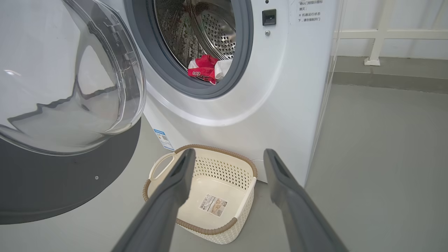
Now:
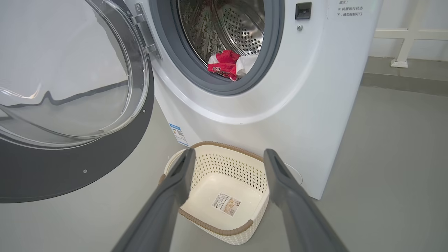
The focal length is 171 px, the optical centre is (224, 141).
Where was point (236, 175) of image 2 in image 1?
[221, 176]
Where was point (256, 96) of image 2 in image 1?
[234, 98]
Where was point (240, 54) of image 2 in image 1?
[221, 58]
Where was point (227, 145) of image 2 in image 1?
[211, 147]
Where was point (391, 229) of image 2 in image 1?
[369, 218]
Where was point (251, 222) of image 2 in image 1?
[235, 219]
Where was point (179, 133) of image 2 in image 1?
[164, 138]
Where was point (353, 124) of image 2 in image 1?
[331, 121]
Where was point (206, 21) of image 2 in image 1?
[185, 27]
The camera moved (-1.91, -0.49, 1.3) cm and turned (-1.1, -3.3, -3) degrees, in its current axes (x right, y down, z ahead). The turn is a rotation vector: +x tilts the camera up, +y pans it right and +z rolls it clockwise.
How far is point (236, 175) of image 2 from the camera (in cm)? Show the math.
In image 1: (221, 176)
Lens distortion: small
With the camera's turn undone = (221, 176) rotated by (1.1, 3.3, 3) degrees = (229, 173)
Parallax in x = 229 - 236 = -7 px, too small to triangulate
Depth ~ 57.6 cm
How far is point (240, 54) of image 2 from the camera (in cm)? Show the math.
In image 1: (221, 58)
Lens distortion: small
With the camera's turn undone = (221, 58) rotated by (1.1, 3.3, 3) degrees = (235, 54)
Parallax in x = 235 - 240 = -5 px, too small to triangulate
Depth ~ 48.7 cm
